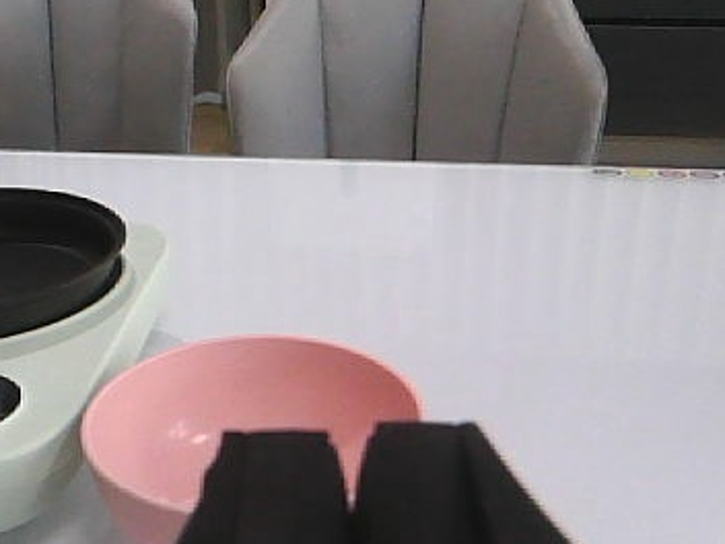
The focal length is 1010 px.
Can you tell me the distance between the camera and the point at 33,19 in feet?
5.77

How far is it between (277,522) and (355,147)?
1296 millimetres

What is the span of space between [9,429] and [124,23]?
1473mm

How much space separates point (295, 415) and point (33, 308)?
0.420 ft

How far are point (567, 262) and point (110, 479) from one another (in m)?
0.43

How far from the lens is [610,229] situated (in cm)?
77.4

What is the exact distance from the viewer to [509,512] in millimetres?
97

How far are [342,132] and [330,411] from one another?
0.96 m

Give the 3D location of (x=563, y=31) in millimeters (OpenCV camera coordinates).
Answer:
(249, -298, 1259)

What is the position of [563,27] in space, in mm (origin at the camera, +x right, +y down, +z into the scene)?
(250, -304, 1261)

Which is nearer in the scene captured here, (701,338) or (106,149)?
(701,338)

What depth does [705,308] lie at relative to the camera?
2.119 ft

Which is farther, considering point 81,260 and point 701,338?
point 701,338

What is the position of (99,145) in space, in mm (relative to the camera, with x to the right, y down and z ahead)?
(-479, -231, 1828)

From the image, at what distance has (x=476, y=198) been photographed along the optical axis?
2.732ft

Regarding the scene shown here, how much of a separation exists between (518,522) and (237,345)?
36.6cm

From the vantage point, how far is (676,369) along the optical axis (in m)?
0.57

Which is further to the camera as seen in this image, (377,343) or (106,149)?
(106,149)

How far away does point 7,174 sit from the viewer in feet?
2.83

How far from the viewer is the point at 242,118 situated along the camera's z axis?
4.222ft

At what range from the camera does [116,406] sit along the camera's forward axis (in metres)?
0.41

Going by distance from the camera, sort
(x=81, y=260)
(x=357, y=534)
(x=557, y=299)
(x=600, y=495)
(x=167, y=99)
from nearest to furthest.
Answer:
1. (x=357, y=534)
2. (x=600, y=495)
3. (x=81, y=260)
4. (x=557, y=299)
5. (x=167, y=99)

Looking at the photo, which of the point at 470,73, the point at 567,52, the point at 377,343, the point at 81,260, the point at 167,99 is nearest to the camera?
the point at 81,260
